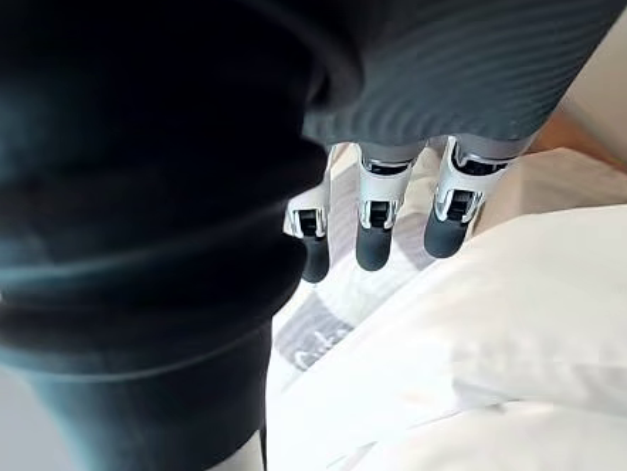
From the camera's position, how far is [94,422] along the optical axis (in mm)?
58

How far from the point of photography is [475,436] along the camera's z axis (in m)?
0.29

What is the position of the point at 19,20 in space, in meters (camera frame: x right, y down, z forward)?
(-0.025, -0.018, 0.039)

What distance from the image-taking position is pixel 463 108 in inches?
3.35

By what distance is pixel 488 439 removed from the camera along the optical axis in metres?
0.28

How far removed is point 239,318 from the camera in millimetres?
58

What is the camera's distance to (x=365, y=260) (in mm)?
200

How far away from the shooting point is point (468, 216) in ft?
0.53

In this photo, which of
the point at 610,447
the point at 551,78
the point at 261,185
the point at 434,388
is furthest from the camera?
the point at 434,388

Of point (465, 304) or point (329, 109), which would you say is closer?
point (329, 109)

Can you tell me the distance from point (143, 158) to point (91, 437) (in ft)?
0.14

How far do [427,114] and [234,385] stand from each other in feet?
0.20

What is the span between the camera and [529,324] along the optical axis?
0.32 metres

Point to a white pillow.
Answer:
(610, 312)

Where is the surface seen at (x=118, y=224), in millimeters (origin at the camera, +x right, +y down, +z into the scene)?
(-21, -1, 48)

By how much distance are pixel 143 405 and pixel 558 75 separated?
0.289 feet

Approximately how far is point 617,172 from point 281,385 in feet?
1.90

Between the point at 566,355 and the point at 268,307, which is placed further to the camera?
the point at 566,355
